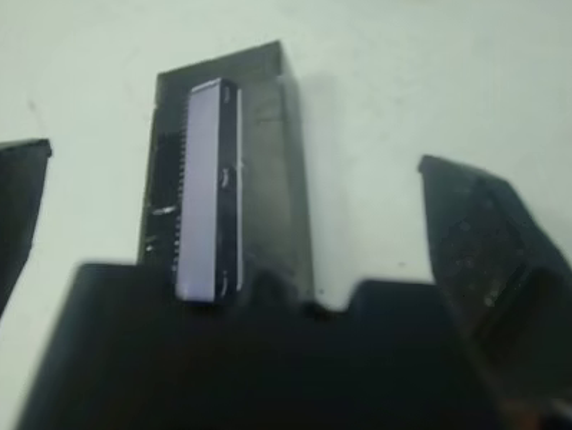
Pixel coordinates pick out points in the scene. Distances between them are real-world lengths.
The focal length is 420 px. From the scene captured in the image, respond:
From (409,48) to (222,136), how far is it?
0.083 meters

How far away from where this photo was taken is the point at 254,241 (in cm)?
12.8

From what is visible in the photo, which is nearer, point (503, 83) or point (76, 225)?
point (503, 83)

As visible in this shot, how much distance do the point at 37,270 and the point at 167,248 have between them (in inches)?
3.31

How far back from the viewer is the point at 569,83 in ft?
0.481

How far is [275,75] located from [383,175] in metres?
0.052

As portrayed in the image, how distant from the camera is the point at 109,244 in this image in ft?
0.556

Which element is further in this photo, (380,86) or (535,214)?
(380,86)

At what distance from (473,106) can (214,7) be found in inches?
5.25

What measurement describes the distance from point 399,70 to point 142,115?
11.4 cm

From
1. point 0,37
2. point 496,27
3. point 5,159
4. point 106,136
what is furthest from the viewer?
point 0,37

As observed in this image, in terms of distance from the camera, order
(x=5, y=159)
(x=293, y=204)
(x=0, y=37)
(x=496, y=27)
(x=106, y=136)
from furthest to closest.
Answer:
(x=0, y=37), (x=106, y=136), (x=496, y=27), (x=293, y=204), (x=5, y=159)

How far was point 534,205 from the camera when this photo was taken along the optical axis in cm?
13.5

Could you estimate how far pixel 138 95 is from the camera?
0.198m

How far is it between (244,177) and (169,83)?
58mm

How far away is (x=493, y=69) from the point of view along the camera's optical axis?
15.5cm

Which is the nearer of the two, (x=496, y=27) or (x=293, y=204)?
(x=293, y=204)

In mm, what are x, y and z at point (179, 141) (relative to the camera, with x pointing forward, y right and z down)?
(147, -38, -26)

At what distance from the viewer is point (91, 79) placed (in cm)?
21.3

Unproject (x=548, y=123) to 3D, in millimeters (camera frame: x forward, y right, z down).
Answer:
(144, 82, -29)

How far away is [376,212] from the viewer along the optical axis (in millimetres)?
146

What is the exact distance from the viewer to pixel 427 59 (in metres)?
0.164

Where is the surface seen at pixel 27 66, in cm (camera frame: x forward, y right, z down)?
(23.4, -15.5, -8.9)
